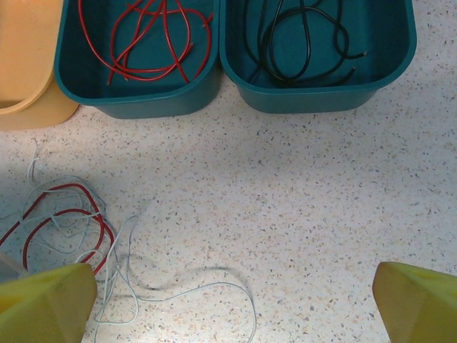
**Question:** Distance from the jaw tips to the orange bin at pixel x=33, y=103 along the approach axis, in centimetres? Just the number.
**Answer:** 20.6

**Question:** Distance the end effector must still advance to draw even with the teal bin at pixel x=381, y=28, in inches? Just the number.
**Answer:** 9.5

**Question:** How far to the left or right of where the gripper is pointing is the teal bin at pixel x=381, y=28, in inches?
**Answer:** 5.8 right

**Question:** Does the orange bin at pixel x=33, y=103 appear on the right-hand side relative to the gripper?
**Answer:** no

